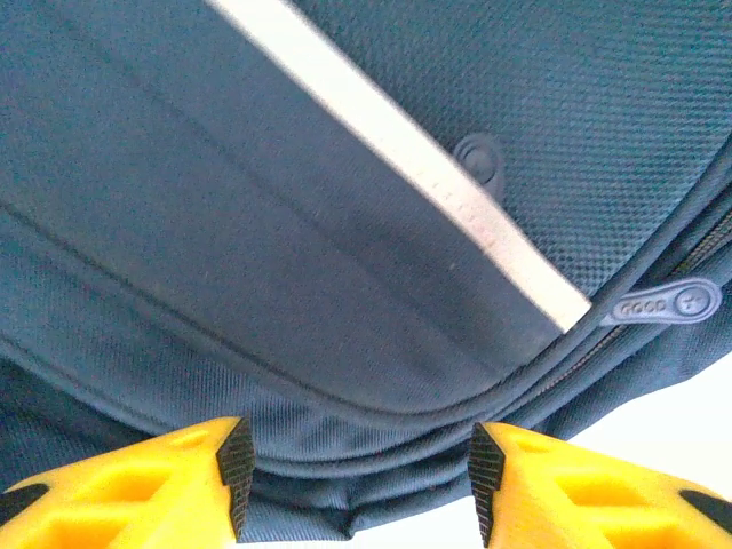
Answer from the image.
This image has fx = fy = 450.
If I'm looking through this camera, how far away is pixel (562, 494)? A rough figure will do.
Roughly 6cm from the viewpoint.
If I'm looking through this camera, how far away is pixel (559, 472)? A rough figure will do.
Roughly 7cm from the viewpoint.
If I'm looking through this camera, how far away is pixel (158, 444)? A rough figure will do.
Roughly 8cm from the viewpoint.
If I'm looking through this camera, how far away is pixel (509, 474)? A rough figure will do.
Roughly 7cm from the viewpoint.
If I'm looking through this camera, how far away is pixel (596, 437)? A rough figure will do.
Roughly 17cm from the viewpoint.
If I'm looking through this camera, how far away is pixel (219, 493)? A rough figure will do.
Roughly 7cm from the viewpoint.
